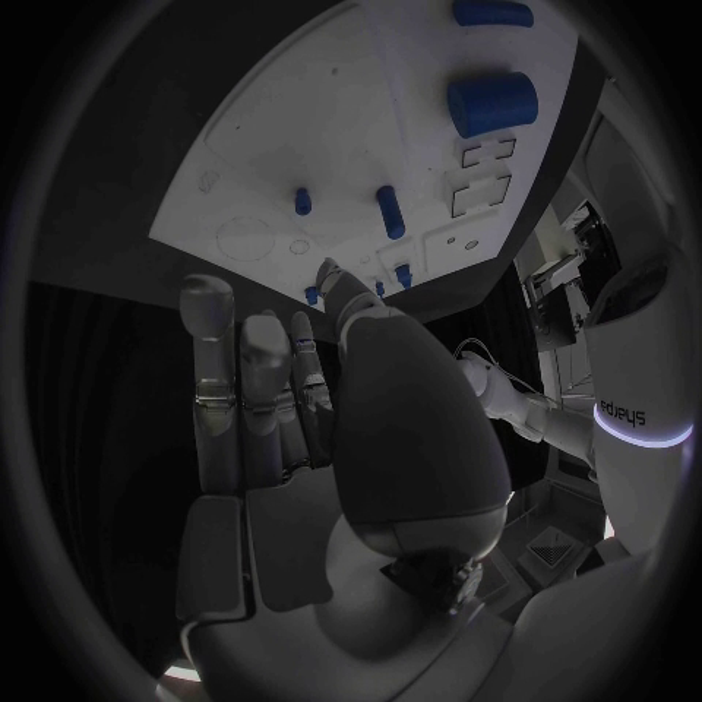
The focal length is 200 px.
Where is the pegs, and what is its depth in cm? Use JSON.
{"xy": [388, 209], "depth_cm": 14.3}
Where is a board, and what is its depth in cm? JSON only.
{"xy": [367, 133], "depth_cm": 9.9}
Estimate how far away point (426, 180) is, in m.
0.15
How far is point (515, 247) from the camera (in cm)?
29.8
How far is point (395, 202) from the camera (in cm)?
14.4
